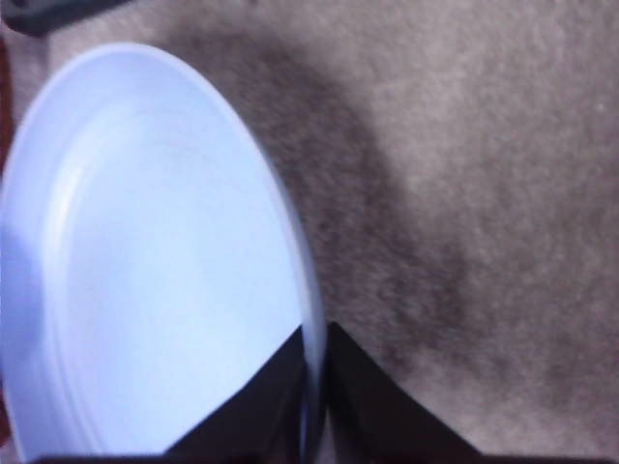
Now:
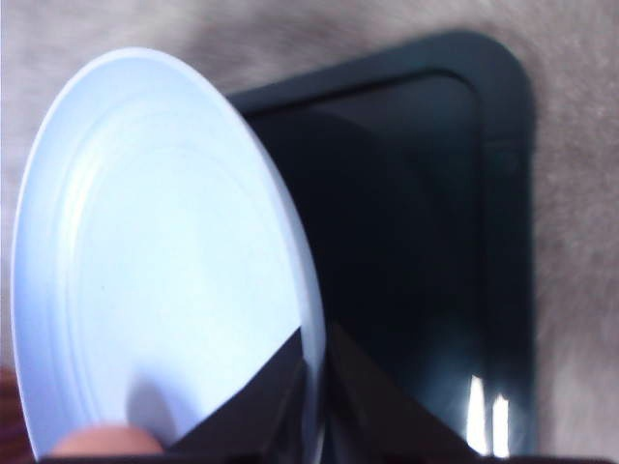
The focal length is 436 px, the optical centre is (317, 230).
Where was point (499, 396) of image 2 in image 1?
out of view
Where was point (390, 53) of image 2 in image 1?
out of view
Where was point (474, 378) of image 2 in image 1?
out of view
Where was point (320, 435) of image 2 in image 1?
on the gripper
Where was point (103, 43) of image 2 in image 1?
out of view
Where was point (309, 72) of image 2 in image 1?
out of view
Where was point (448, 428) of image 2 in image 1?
on the gripper
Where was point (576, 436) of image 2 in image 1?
out of view
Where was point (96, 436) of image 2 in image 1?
out of view
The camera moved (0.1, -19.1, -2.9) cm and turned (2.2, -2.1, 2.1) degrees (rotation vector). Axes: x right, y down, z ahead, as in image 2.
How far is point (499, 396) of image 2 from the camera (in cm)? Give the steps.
In image 1: out of view, so can't triangulate
Estimated depth ≈ 12.0 cm
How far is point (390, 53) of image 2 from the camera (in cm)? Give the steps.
In image 1: out of view, so can't triangulate
Estimated depth ≈ 13.4 cm
